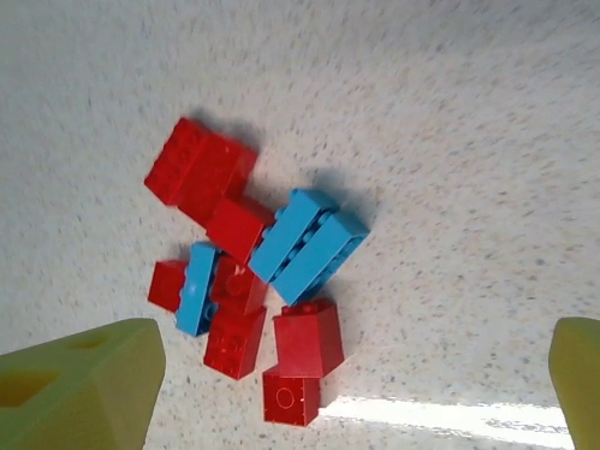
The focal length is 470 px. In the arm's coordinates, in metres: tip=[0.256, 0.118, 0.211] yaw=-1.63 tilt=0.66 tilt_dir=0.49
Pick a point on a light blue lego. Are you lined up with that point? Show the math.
Light blue lego: pixel (334, 242)
Spot straight below the gripper: (482, 251)
Offset right in the image ~ -0.083 m
Offset up in the image ~ 0.006 m
Image right, in the arm's axes = (cos(yaw), sin(yaw)) = (cos(-1.63), sin(-1.63)) = (-0.059, -0.998)
Image up, in the arm's axes = (-sin(yaw), cos(yaw)) = (0.998, -0.059)
Move = offset right * image right + offset up * image up = -0.083 * (-0.059, -0.998) + 0.006 * (0.998, -0.059) = (0.011, 0.082) m
Goal = tip + move = (0.256, 0.118) + (0.011, 0.082) = (0.267, 0.200) m
Length of the move = sqrt(0.011**2 + 0.082**2) = 0.083 m
Lined up (within 0.02 m)? 0.083 >= 0.02, so no
